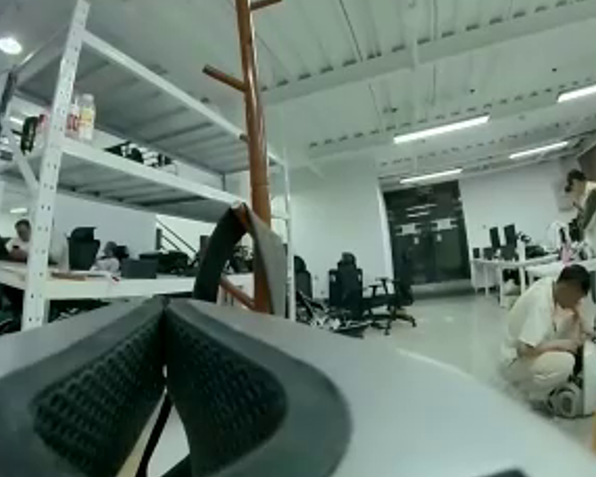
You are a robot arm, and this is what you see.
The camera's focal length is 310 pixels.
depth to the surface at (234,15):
77.1 inches
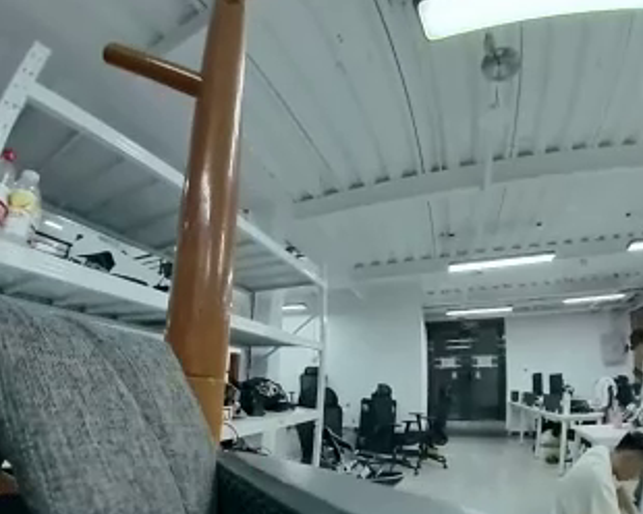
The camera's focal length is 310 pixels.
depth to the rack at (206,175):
6.2 inches
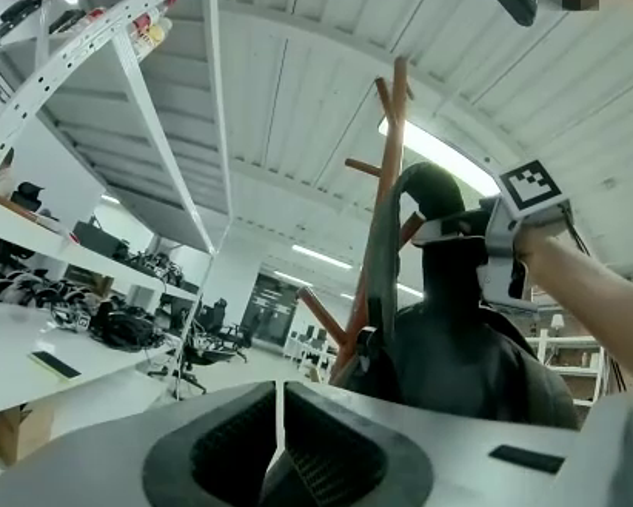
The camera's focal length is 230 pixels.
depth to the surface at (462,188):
91.8 inches
